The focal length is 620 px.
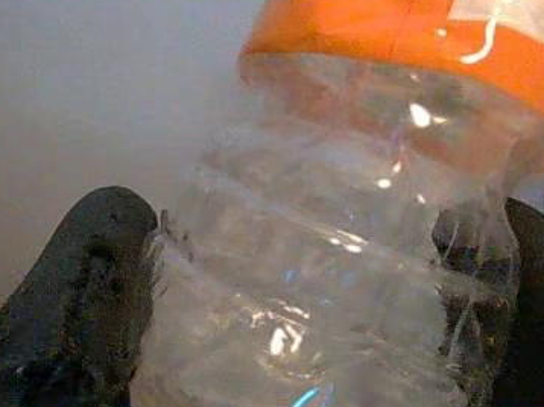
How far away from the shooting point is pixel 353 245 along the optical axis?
7.0 centimetres

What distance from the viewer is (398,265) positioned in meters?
0.071

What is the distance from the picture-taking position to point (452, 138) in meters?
0.070

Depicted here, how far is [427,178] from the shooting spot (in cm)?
7.0

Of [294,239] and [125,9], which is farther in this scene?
[125,9]

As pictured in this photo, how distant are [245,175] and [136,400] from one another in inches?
1.22

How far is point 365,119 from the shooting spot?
2.77 inches

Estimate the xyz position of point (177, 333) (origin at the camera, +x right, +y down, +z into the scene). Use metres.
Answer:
(-0.011, 0.016, 0.076)

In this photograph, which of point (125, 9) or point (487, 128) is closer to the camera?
point (487, 128)

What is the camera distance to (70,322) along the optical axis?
6.5 centimetres

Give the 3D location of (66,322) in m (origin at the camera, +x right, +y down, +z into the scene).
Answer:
(-0.022, 0.012, 0.065)

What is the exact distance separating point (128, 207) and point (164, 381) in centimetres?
2.5

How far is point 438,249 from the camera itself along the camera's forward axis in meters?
0.071

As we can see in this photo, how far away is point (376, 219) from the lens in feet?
0.229

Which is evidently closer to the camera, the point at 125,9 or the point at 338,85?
the point at 338,85
